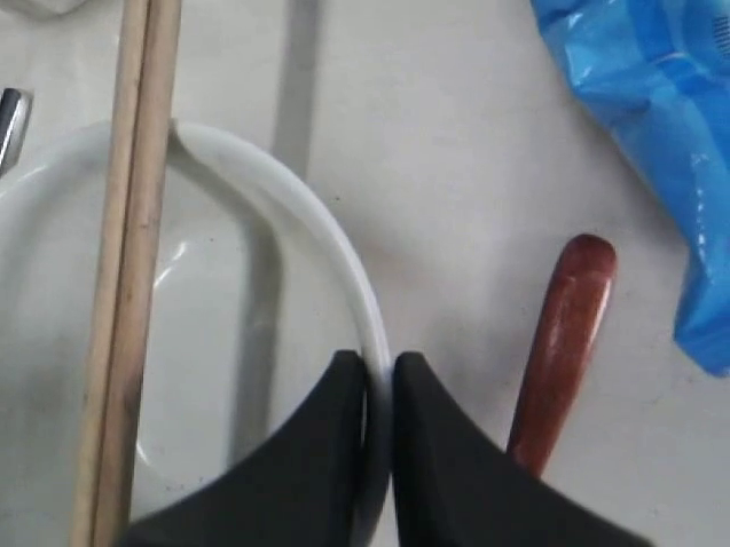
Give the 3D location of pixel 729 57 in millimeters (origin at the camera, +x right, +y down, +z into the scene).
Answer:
(72, -43, 112)

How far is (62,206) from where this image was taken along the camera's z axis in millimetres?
155

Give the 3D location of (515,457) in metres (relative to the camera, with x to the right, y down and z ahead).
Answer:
(0.040, 0.048, 0.152)

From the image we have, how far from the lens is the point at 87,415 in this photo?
11.8 cm

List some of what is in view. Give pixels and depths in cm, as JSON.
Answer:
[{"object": "cream bowl", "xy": [307, 216], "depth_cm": 13.1}, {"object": "blue bag", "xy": [651, 148], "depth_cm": 11.0}, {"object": "reddish-brown spoon", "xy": [565, 331], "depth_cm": 14.9}]

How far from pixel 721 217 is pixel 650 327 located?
0.062 meters

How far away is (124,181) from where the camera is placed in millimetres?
121

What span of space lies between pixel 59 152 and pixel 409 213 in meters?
0.096

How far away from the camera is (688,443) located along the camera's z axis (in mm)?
151

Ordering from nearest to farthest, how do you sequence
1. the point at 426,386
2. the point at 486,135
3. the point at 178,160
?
the point at 426,386, the point at 178,160, the point at 486,135

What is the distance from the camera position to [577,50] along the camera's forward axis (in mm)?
123

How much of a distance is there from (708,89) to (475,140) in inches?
2.73

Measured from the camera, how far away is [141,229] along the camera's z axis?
4.76 inches

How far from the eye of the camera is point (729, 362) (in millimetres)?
97

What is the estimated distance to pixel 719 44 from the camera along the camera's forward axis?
0.371ft

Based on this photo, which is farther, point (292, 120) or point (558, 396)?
point (292, 120)

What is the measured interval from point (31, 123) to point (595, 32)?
0.192m

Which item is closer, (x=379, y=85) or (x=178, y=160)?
(x=178, y=160)
